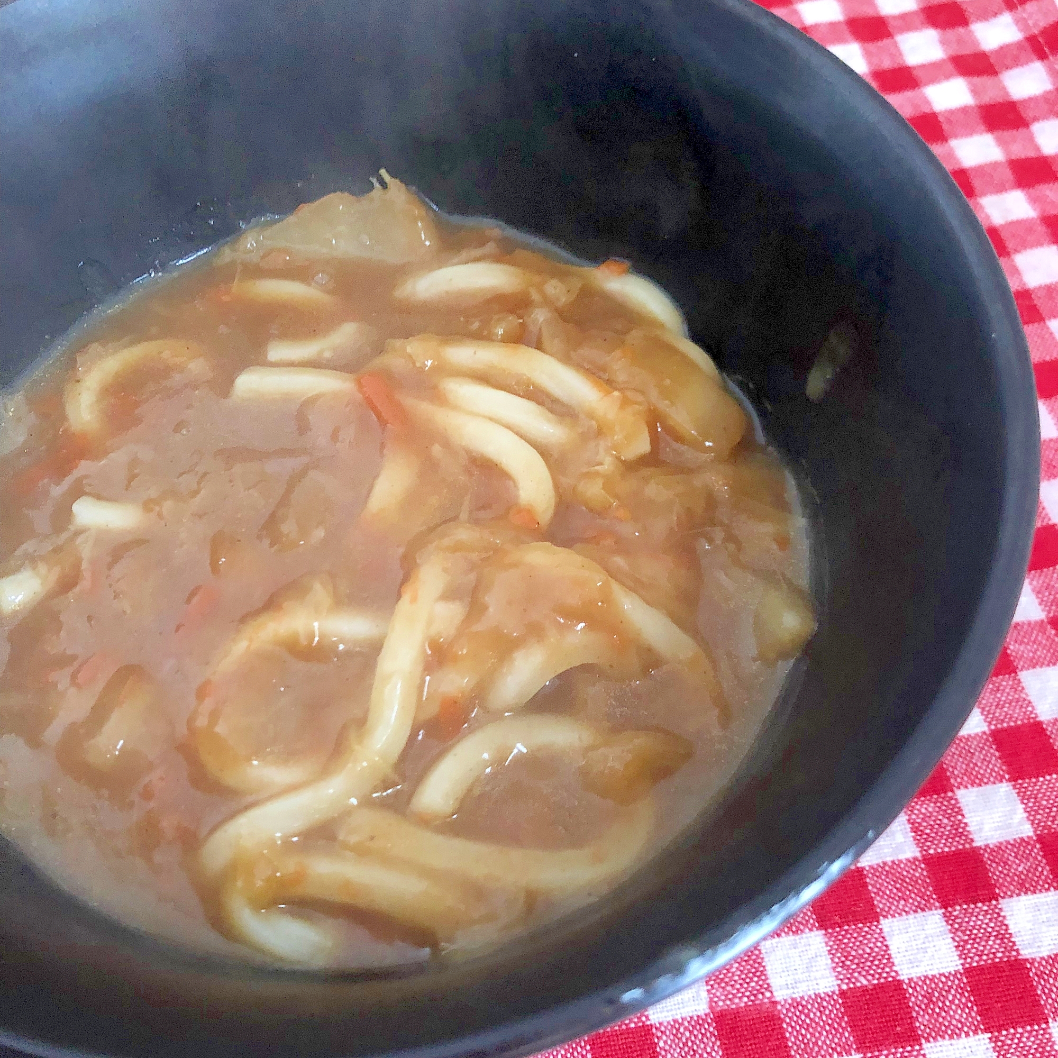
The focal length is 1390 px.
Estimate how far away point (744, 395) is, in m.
0.226
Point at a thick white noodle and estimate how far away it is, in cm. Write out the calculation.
Position in the image: (359, 745)
Edges: (213, 875), (445, 557)
Span in pixels = sqrt((445 - 213)**2 + (875 - 557)**2) = 394 px
Actual span ~ 5.2 cm
Distance = focal length * actual span / span in pixels = 1390 * 5.2 / 394 = 18.3 cm
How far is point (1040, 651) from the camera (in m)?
0.207
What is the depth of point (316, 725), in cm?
18.8
